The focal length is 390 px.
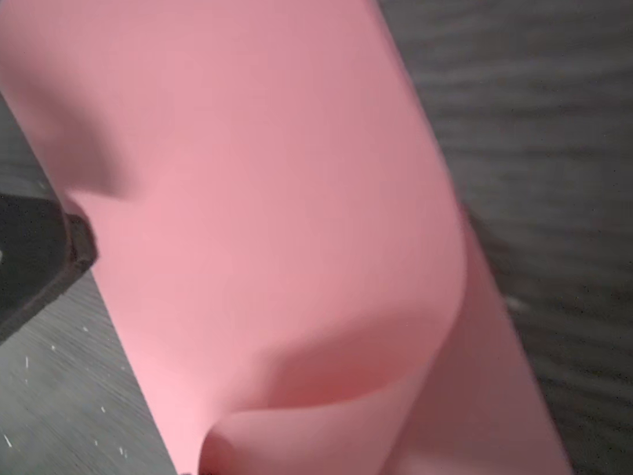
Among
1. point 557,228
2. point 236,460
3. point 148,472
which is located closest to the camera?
point 557,228

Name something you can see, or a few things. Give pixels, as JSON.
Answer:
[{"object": "paper", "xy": [307, 421]}]

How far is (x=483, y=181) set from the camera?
0.058 metres

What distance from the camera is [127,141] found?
7.7 centimetres

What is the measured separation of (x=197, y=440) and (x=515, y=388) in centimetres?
7.9

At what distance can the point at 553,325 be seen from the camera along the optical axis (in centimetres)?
5.9

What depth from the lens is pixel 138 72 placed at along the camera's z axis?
0.070 meters

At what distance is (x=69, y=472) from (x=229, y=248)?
18.6 cm

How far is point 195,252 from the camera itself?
0.078 m

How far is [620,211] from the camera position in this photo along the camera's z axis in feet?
0.176

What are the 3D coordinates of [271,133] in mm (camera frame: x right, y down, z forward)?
(-8, -15, 63)

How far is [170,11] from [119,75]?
18mm

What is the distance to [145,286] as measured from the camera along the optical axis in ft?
0.300

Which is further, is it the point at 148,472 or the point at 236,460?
the point at 148,472

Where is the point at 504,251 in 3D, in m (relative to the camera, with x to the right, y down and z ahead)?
(0.023, 0.002, 0.059)

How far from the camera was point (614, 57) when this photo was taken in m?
0.051

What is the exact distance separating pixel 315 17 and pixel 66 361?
147 millimetres

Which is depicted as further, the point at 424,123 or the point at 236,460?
the point at 236,460
